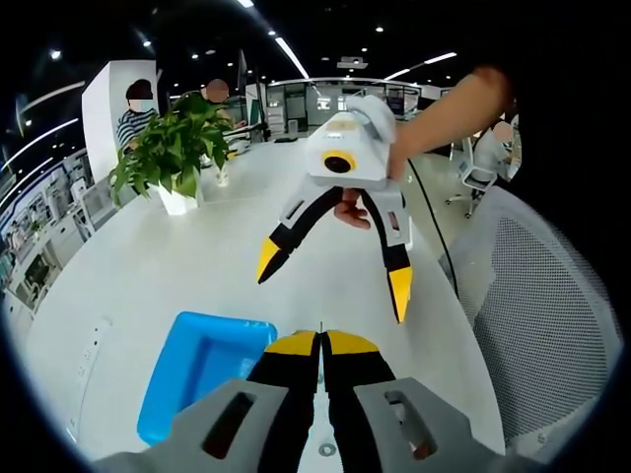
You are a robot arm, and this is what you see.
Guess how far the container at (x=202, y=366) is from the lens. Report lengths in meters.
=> 0.18 m
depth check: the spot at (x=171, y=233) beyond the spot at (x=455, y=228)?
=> no
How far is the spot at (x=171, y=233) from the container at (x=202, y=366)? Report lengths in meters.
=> 0.39 m
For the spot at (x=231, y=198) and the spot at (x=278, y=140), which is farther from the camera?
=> the spot at (x=278, y=140)
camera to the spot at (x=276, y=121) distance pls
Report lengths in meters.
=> 5.09 m
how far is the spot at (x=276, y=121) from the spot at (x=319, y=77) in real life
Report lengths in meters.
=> 1.76 m
